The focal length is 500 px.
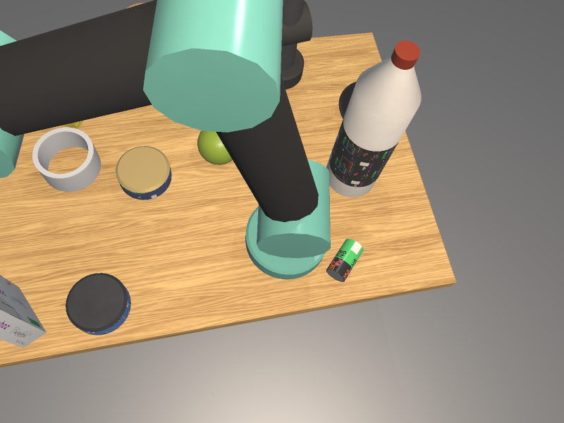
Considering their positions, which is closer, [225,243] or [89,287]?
[89,287]

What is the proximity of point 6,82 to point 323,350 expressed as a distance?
50.96 inches

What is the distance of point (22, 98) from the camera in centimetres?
40.1

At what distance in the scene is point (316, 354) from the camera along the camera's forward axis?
1519 mm

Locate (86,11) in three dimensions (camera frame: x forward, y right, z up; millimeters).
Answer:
(1966, -775, 792)

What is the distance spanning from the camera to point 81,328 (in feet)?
2.26

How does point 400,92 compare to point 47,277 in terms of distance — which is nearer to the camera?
point 400,92

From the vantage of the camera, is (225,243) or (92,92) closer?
(92,92)

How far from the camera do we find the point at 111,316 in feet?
2.29

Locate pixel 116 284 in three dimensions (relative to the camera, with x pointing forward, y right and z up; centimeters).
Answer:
(71.5, -23.8, -10.5)

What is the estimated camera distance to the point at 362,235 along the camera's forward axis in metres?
0.82

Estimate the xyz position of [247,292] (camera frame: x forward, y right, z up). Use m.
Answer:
(0.762, -0.053, -0.125)

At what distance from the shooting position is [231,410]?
143.5 centimetres

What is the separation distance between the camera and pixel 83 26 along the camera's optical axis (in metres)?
0.39

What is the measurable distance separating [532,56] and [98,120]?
189.6 centimetres

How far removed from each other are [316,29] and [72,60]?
5.886ft

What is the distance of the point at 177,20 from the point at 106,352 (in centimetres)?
133.5

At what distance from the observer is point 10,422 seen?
1.37 m

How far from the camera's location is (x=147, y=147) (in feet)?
2.65

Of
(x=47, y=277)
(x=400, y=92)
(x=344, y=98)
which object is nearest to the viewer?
(x=400, y=92)

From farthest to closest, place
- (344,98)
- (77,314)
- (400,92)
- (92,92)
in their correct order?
(344,98) > (77,314) > (400,92) > (92,92)

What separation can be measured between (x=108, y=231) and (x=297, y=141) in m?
0.41

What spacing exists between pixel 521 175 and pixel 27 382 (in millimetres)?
1783
